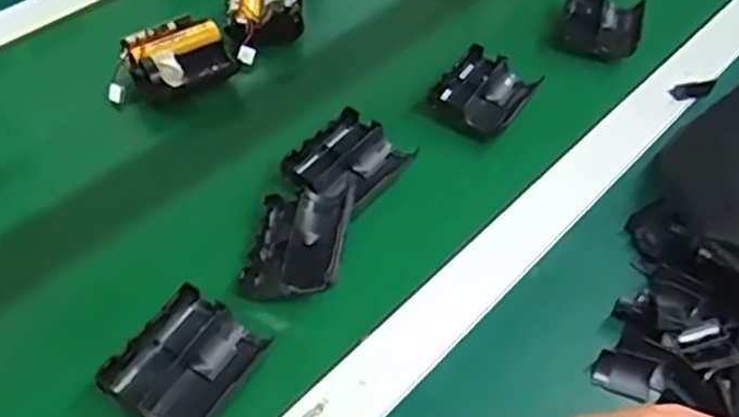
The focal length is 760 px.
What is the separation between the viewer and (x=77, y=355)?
493 mm

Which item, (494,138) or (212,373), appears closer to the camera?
(212,373)

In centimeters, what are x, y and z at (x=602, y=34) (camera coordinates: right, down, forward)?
(20.0, -14.9, 66.5)

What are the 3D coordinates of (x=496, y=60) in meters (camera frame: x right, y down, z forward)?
(0.103, -0.120, 0.627)

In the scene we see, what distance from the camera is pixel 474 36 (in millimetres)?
1061

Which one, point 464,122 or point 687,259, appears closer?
point 687,259

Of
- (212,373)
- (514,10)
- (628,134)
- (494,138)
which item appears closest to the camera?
(212,373)

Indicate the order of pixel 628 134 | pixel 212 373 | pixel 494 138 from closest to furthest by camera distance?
pixel 212 373 < pixel 494 138 < pixel 628 134

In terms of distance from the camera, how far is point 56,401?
484 mm

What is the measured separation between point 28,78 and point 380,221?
445 mm

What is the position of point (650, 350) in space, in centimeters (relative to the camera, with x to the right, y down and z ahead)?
(16.5, 8.3, 45.6)

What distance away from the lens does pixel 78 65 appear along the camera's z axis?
2.601 ft

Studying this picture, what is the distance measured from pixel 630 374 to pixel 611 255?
107 mm

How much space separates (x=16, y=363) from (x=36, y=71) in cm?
40.3

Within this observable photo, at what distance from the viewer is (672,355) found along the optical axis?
455mm

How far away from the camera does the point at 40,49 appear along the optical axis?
76.8 centimetres

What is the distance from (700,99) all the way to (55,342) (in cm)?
52.5

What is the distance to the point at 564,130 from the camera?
0.628 meters

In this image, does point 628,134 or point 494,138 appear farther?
point 628,134

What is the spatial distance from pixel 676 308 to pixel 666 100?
22.3 centimetres

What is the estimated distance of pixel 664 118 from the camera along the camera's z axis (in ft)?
2.127

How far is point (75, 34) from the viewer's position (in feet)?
2.529

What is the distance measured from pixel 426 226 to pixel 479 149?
2.98 inches
